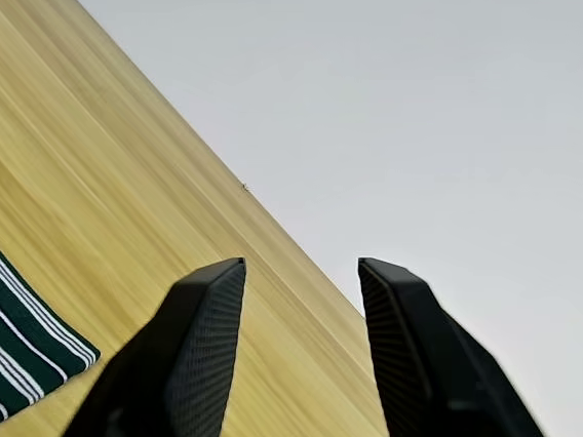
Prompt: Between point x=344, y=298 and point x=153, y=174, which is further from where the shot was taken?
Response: point x=344, y=298

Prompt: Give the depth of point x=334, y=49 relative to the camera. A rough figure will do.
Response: 661 millimetres

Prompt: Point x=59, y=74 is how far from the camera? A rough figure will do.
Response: 490 millimetres

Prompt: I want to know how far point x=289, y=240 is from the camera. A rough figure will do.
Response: 724 millimetres

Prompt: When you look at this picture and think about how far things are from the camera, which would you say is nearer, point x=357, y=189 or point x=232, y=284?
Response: point x=232, y=284

